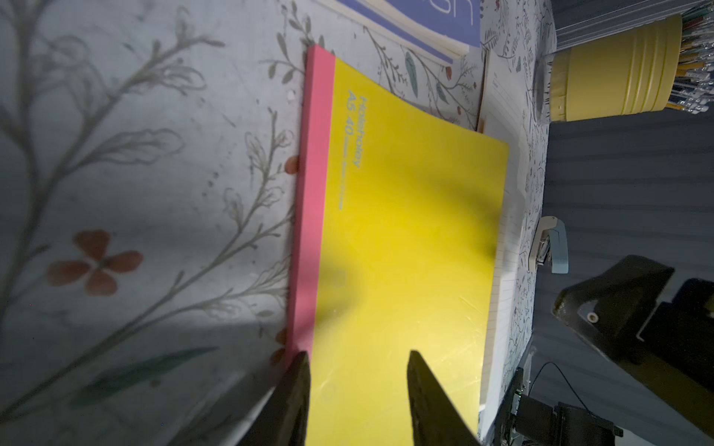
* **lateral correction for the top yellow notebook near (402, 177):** Right by 25 millimeters.
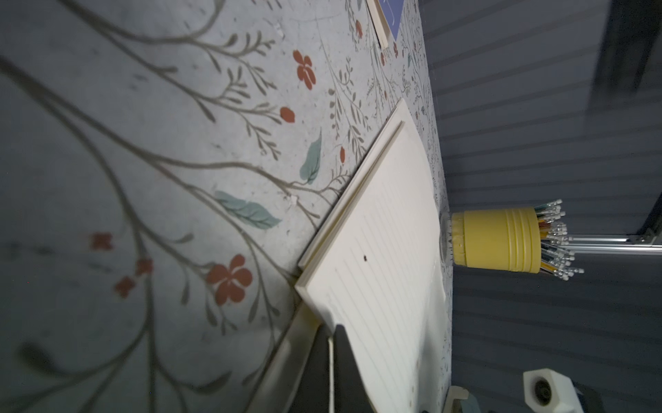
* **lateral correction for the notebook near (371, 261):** Right by 24 millimeters.
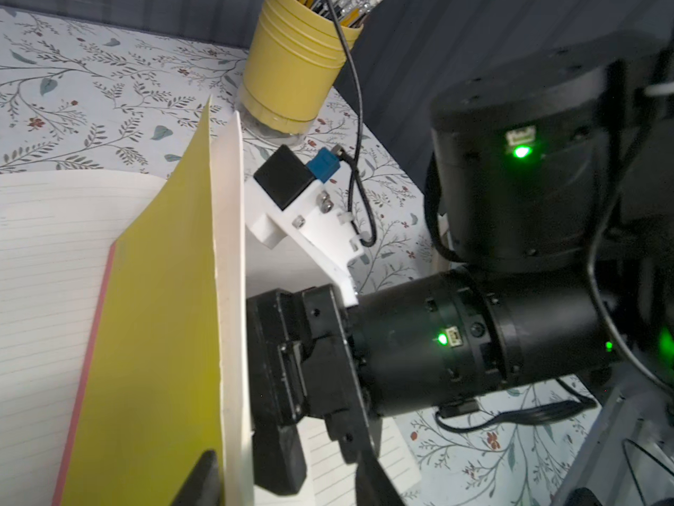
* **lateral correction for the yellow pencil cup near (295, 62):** Right by 10 millimeters.
